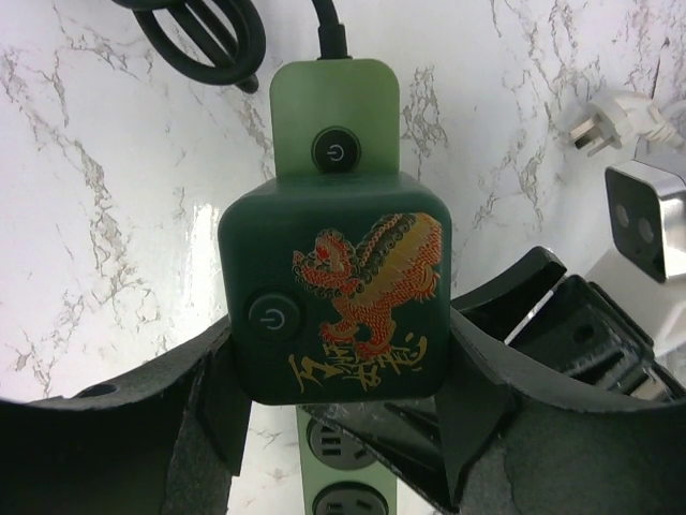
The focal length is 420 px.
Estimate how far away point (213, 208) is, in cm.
24.7
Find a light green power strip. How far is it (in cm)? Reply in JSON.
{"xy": [319, 476], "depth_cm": 19.7}
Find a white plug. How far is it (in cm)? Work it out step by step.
Pixel: (625, 117)
Edge pixels: (624, 91), (628, 142)
Apparent span = √((628 − 624)² + (142 − 91)²) = 51 px
Physical span ≈ 2.9 cm
Depth = focal length × physical span / apparent span = 420 × 2.9 / 51 = 23.9 cm
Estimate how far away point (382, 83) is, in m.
0.141
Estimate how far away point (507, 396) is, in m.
0.076
